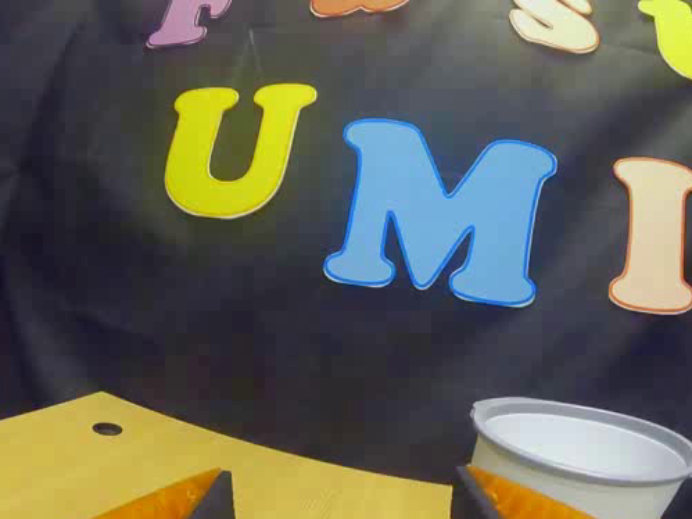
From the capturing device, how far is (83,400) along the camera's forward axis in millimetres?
712

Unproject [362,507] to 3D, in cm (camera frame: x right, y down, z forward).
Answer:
(2.3, 38.7, 52.5)

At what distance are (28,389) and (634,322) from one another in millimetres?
1223

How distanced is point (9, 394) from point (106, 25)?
3.440 feet

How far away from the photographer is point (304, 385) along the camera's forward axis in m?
0.68

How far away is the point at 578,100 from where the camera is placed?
594 mm

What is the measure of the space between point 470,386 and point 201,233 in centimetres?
52.3

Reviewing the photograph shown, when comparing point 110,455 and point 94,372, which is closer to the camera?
point 110,455

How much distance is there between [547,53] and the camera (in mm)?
616

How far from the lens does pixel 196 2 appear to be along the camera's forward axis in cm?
78.6

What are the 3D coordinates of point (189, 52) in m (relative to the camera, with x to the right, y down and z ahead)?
(-0.314, -0.483, 0.771)

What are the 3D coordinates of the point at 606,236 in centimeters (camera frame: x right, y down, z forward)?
(39.0, -4.5, 58.4)

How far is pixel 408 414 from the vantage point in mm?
644

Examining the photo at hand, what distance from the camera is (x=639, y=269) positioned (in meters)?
0.57

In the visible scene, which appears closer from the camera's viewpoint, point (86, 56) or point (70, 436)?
point (70, 436)

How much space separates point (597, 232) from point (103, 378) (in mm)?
948

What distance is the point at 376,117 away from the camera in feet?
2.22

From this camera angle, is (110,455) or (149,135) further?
(149,135)

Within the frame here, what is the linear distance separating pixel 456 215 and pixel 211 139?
17.83 inches

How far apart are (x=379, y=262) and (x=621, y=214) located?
0.39 metres

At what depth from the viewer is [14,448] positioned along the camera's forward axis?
1.505 feet
